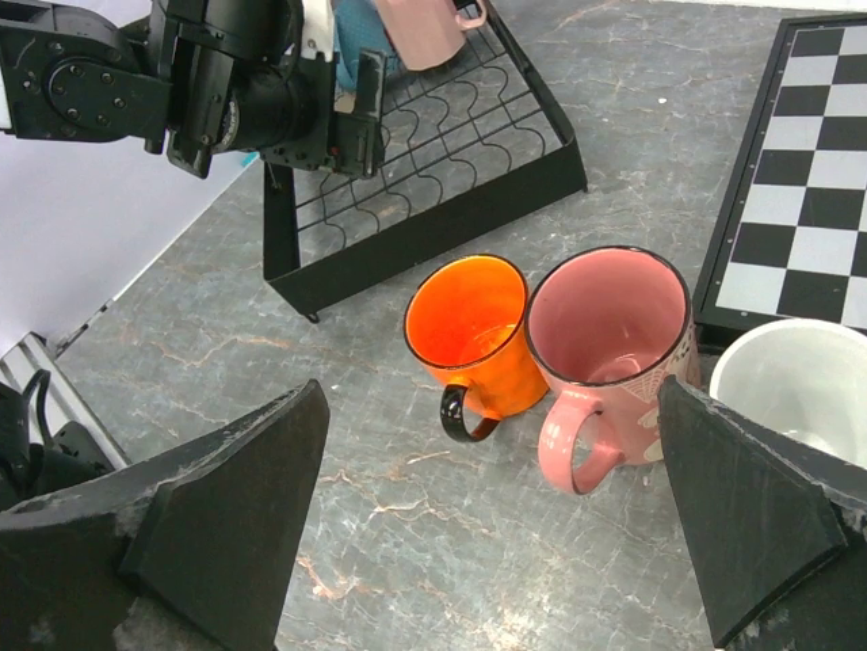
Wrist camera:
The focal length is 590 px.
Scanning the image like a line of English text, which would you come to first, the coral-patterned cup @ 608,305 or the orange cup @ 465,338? The orange cup
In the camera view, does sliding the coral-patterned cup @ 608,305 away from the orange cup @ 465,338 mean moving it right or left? Right
